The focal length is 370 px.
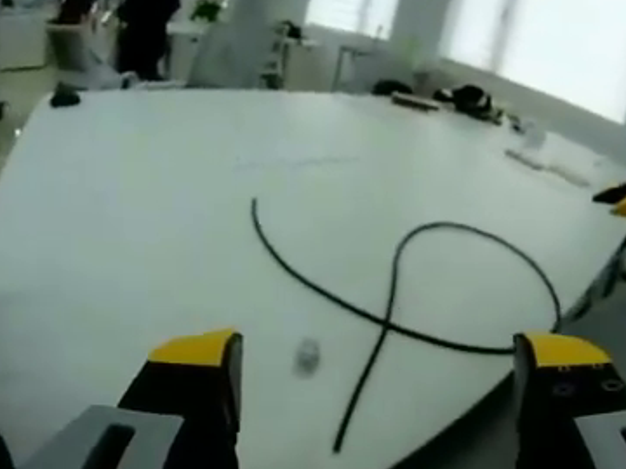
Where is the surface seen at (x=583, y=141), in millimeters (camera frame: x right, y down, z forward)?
(1813, -569, 1938)

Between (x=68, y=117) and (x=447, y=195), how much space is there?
0.938 m

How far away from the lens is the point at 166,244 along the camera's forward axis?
1.527 feet

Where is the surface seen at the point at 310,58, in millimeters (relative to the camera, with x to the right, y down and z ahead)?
(-66, -1718, 3333)

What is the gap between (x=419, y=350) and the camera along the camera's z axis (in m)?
0.382

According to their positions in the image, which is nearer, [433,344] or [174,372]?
[174,372]

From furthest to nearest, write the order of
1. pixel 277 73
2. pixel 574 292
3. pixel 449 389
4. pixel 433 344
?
pixel 277 73 → pixel 574 292 → pixel 433 344 → pixel 449 389

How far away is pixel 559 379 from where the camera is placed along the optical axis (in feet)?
0.249

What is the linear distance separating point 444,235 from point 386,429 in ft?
1.268

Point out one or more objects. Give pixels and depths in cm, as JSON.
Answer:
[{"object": "small grey gland", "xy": [305, 353], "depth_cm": 36.3}]

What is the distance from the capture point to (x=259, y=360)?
347mm

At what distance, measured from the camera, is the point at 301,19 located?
4.213m

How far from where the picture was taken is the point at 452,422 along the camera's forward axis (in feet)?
0.990

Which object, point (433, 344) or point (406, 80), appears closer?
point (433, 344)

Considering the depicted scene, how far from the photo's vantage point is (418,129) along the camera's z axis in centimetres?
117.1

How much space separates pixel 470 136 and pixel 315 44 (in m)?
2.600

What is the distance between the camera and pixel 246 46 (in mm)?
1475

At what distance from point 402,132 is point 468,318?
2.637 ft
